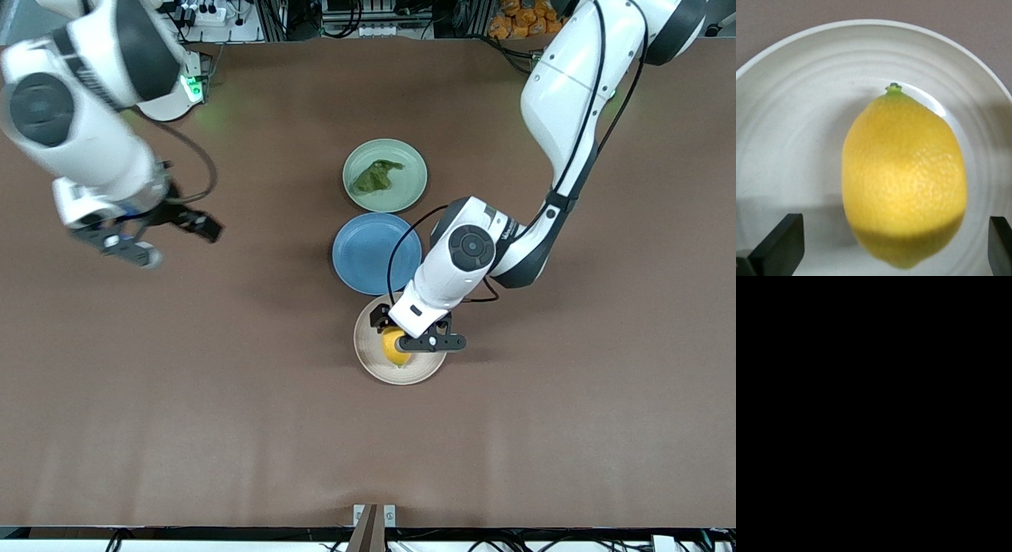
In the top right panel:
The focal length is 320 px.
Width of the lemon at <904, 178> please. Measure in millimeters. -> ~69 millimeters
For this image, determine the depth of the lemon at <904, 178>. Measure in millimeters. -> ~133 millimeters
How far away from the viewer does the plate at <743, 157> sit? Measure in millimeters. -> ~165 millimeters
